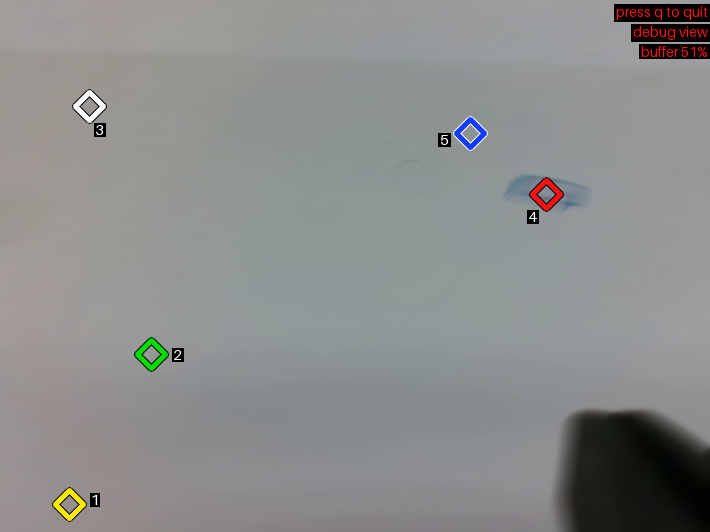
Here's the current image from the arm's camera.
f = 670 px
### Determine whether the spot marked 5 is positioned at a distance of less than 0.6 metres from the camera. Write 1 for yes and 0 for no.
1

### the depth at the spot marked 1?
0.248 metres

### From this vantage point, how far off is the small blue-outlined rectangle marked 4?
0.393 metres

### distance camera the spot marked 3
0.444 metres

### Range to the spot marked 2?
0.298 metres

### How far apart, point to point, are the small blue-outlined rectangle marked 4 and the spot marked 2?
0.239 metres

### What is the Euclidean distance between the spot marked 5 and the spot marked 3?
0.251 metres

